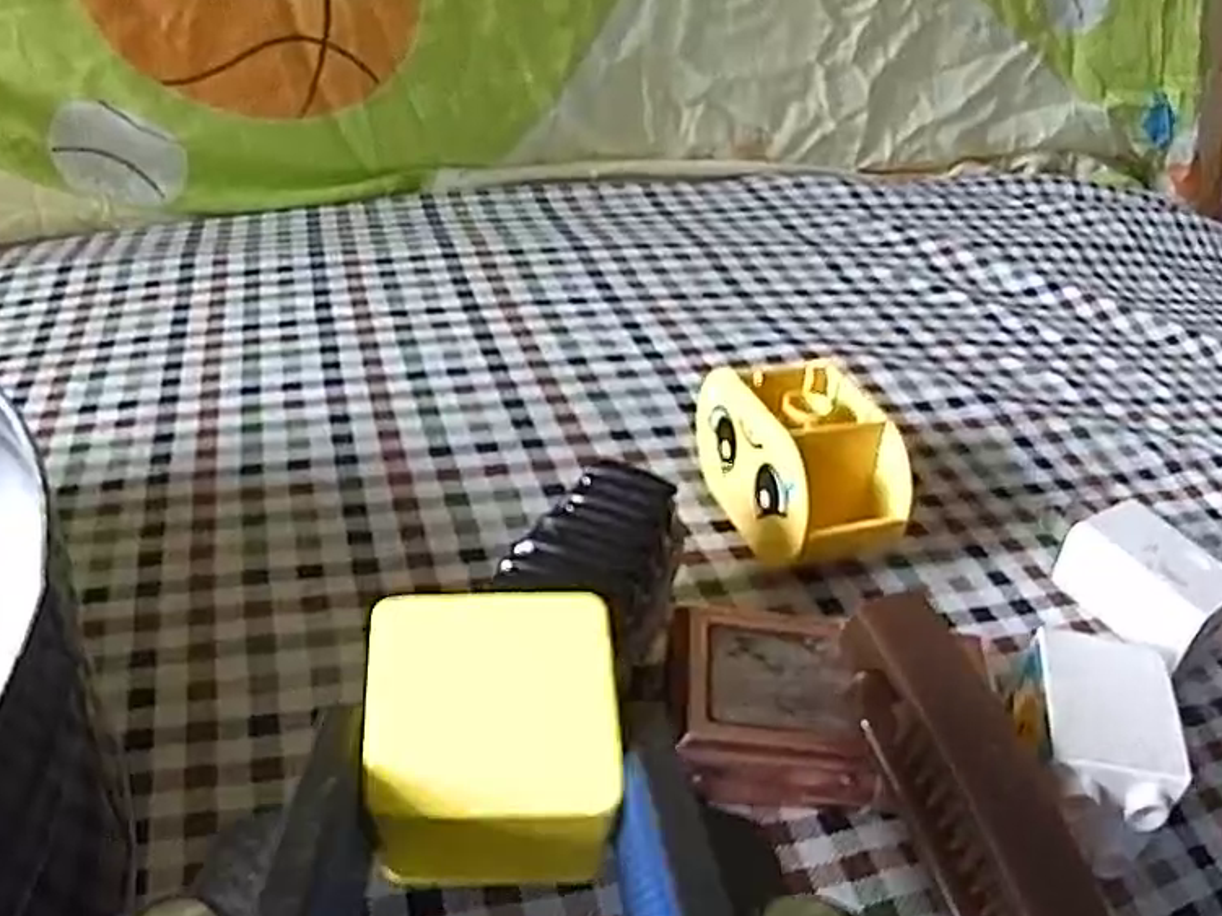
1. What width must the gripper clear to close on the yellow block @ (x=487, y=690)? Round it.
Around 1 inch.
